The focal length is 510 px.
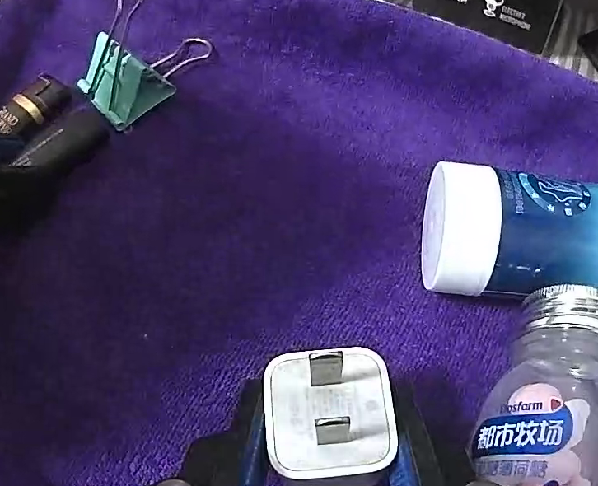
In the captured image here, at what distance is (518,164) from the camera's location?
164 millimetres

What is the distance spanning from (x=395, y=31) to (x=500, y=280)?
0.10m

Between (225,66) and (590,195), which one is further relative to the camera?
(225,66)

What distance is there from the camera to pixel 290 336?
0.14m

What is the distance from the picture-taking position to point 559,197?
0.12 meters

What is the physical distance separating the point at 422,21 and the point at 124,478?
175 mm

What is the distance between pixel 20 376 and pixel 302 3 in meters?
0.17

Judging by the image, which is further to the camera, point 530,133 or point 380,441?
point 530,133

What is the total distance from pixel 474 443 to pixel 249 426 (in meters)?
0.05

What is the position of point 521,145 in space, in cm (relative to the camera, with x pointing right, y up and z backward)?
(7.8, 3.5, -16.5)

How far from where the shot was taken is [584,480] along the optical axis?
8.0cm

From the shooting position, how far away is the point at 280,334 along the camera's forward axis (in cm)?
13.8

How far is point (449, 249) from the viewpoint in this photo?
12.1 centimetres

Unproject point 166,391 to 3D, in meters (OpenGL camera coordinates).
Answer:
(-0.036, -0.040, -0.130)

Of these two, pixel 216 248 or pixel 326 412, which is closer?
pixel 326 412

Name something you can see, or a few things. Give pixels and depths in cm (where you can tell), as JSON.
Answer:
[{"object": "clear mint bottle", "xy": [558, 425]}, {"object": "white charger plug", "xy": [329, 420], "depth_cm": 9.9}]

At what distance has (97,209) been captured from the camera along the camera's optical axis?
0.539 ft

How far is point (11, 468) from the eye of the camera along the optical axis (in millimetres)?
116
